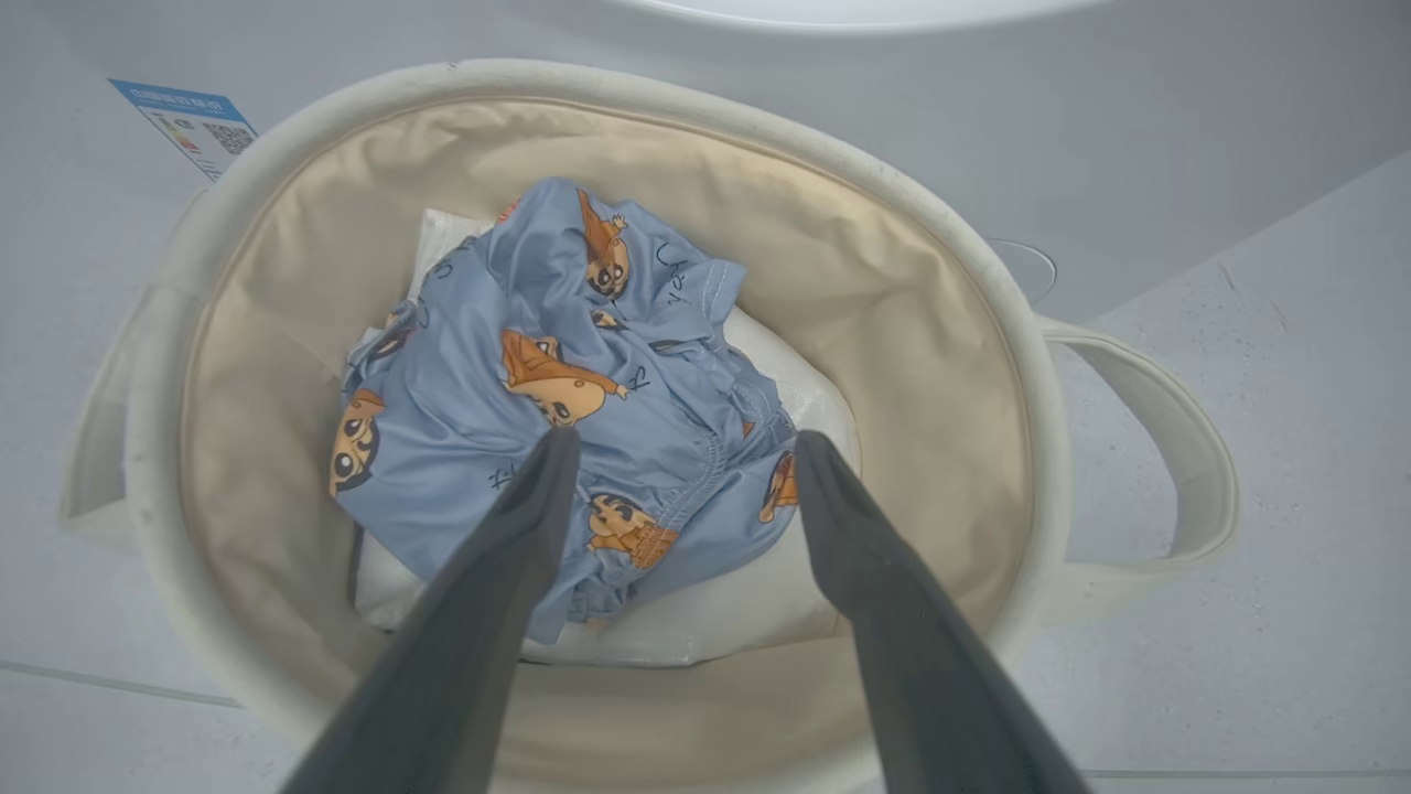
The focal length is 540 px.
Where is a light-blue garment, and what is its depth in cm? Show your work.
Location: (556, 332)
Edge pixels: (427, 276), (732, 569)
Apparent size = √((732 − 427)² + (569 − 276)²) = 423 px
Actual size ≈ 17.8 cm
Distance from the camera = focal length × actual size / apparent size = 540 × 17.8 / 423 = 22.7 cm
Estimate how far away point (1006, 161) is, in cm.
24.3
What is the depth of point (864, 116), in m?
0.231
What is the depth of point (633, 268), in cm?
25.5
